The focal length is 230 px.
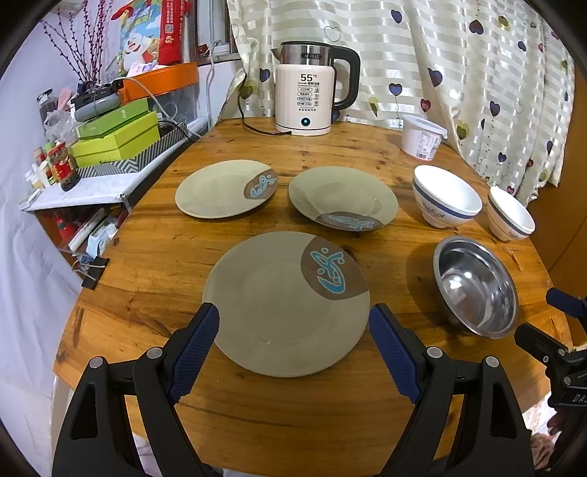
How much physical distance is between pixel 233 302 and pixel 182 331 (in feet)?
0.384

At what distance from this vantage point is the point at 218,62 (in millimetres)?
537

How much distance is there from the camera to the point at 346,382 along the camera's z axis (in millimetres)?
153

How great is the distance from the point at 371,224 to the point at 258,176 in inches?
7.13

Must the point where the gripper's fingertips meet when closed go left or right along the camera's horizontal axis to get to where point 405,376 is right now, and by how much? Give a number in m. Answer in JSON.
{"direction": "right", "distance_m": 0.042}

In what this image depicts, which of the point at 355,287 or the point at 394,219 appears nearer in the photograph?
the point at 355,287

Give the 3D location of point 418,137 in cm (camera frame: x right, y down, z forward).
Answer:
(28.5, -24.5, 40.8)

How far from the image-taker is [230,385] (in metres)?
0.151

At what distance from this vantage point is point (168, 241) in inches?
9.98

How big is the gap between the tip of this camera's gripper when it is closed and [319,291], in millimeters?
83

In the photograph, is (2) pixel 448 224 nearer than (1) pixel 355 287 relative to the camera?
No

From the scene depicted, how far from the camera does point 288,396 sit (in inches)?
5.77

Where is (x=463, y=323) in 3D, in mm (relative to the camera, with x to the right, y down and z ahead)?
(146, 66, 142)

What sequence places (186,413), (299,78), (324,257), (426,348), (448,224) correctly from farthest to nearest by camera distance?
(299,78)
(448,224)
(324,257)
(186,413)
(426,348)

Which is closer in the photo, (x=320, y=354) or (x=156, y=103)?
(x=320, y=354)

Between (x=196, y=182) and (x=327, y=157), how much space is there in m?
0.246

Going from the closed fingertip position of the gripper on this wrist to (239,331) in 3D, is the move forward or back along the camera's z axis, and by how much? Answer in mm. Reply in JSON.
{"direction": "forward", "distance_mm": 46}

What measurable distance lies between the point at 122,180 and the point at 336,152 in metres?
0.467

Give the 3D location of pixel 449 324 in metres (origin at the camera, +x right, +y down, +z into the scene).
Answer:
(0.164, 0.082, 0.182)

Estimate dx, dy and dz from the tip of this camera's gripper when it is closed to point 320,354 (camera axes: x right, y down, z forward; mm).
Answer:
(23, 51, 31)

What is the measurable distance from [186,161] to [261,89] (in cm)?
37.5

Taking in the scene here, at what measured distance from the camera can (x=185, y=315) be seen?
19.0cm

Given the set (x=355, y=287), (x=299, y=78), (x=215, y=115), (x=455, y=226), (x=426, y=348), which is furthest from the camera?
(x=215, y=115)

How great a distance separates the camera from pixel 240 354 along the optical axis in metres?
0.159

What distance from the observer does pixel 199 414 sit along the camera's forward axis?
130 mm

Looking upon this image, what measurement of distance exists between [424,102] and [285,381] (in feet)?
2.765

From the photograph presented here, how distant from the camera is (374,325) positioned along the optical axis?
102mm
